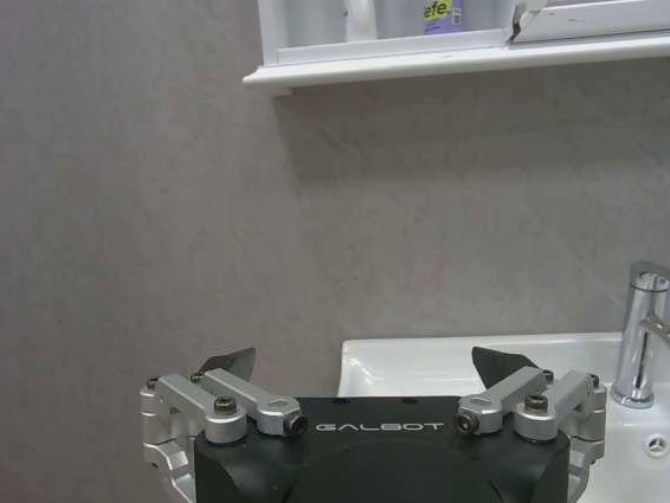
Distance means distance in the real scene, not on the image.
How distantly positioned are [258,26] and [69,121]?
31.9 cm

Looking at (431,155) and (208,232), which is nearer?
(431,155)

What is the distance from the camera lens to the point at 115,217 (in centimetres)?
72.2

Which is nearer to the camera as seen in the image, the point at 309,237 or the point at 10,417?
the point at 309,237

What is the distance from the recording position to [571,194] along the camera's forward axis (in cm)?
63.6

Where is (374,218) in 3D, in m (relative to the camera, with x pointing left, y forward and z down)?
(-0.057, 0.675, -0.048)

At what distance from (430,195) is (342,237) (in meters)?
0.139

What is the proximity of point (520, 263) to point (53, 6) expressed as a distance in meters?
0.756

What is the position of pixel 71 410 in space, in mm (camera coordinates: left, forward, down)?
(465, 823, 280)

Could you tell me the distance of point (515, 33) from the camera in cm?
49.4

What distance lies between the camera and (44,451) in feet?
2.803

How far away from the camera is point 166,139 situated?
68.3 cm

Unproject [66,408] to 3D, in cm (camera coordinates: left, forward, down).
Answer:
(47.3, 82.3, 27.8)

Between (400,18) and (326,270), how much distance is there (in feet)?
1.184

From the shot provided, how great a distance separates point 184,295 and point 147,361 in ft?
0.466

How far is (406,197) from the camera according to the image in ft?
2.171

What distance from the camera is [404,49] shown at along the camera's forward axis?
1.716 feet

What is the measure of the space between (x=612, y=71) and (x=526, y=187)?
17.9 centimetres

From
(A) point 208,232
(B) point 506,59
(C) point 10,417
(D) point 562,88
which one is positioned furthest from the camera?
(C) point 10,417

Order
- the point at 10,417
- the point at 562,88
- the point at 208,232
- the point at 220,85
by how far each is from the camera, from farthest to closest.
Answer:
the point at 10,417 > the point at 208,232 > the point at 220,85 > the point at 562,88

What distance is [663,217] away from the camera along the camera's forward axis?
2.068 ft

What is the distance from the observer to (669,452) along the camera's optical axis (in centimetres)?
57.2
